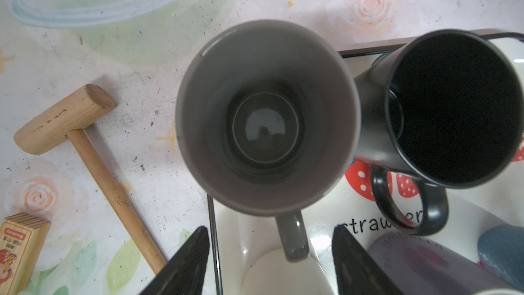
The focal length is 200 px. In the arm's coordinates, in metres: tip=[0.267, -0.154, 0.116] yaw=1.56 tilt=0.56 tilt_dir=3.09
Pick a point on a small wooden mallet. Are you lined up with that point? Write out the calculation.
Small wooden mallet: pixel (60, 124)
Going straight down, the gripper lands at: (267, 190)
Gap right in the image ≈ -0.180 m
Gap up in the image ≈ 0.060 m
Image right, in the arm's axes = (cos(yaw), sin(yaw)) = (cos(1.56), sin(1.56)) = (0.011, 1.000)
Image up, in the arm's axes = (-sin(yaw), cos(yaw)) = (-1.000, 0.011)
Move = gap right * image right + gap up * image up = -0.180 * (0.011, 1.000) + 0.060 * (-1.000, 0.011) = (-0.062, -0.179) m
New position = tip + move = (0.267, -0.154) + (-0.062, -0.179) = (0.205, -0.333) m
Length of the move = sqrt((-0.062)^2 + (-0.179)^2) = 0.189 m
Lined up (within 0.02 m)? 0.189 >= 0.02, so no
